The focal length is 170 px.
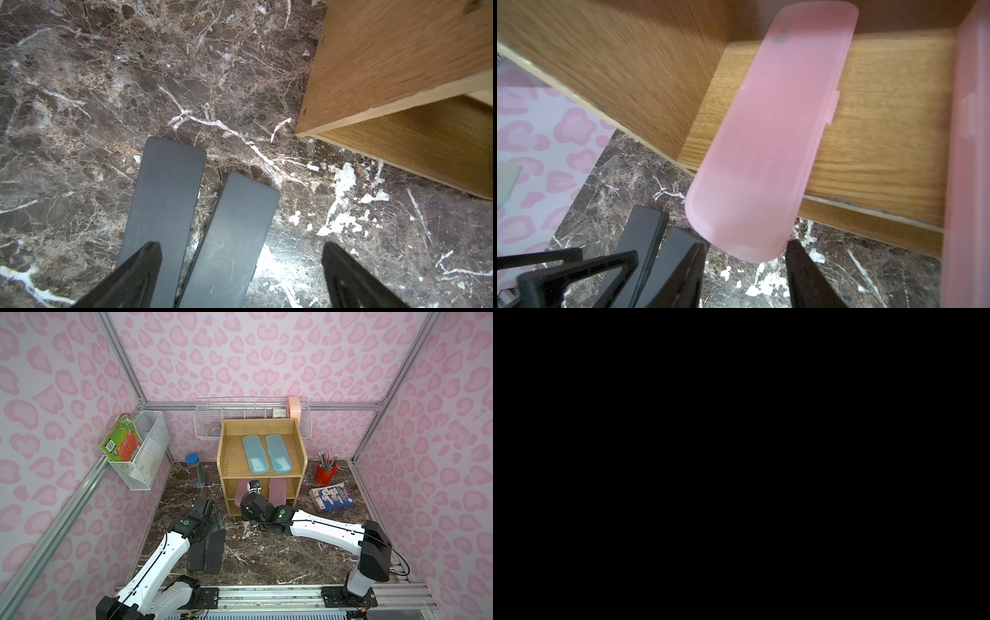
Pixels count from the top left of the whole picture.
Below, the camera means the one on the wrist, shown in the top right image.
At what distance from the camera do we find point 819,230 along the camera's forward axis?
0.257 metres

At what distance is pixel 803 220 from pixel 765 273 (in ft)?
0.307

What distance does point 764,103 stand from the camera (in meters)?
0.137

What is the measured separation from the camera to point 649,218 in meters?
0.313

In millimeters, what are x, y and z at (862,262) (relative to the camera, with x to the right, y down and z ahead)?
(161, 133, 230)

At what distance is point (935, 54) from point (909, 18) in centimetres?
4.4

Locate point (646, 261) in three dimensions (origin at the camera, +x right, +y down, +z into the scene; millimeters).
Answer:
(-156, 164, 284)

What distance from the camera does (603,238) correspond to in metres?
0.356

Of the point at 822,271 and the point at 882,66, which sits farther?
the point at 822,271

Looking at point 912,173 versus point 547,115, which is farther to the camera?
point 547,115

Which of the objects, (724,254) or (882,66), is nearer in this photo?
(882,66)

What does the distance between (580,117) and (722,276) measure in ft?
1.657

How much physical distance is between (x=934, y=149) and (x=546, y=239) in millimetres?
702

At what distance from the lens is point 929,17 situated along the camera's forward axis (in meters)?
0.145

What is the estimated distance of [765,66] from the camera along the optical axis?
15.2 centimetres

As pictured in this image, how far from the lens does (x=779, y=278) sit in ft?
0.812

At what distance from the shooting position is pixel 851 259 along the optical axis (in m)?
0.233
